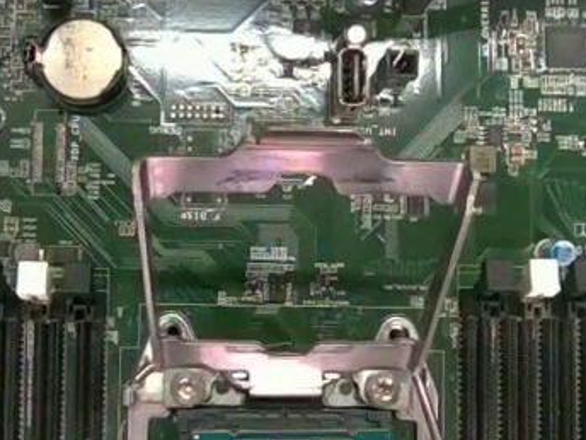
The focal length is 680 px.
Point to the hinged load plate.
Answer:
(298, 173)

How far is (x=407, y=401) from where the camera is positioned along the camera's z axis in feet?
0.536

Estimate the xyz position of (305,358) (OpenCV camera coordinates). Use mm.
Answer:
(3, 33, 158)

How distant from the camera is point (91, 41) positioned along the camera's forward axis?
16.4 centimetres

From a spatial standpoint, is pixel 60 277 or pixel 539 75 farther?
pixel 539 75

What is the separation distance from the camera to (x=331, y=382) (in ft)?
0.535

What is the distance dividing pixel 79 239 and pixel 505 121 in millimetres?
112

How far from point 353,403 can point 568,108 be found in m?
0.094

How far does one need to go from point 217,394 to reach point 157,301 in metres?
0.027

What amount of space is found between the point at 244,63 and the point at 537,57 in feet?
0.249

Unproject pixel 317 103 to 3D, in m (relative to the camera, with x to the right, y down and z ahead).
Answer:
(0.006, -0.029, 0.173)

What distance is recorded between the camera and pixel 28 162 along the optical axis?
16.6cm

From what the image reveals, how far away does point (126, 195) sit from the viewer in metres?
0.167

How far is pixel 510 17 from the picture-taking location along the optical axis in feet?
0.590

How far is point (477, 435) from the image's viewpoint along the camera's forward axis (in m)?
0.167

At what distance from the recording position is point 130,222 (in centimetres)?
16.6

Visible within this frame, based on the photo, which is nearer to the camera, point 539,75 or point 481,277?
point 481,277

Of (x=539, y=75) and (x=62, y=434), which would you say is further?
(x=539, y=75)
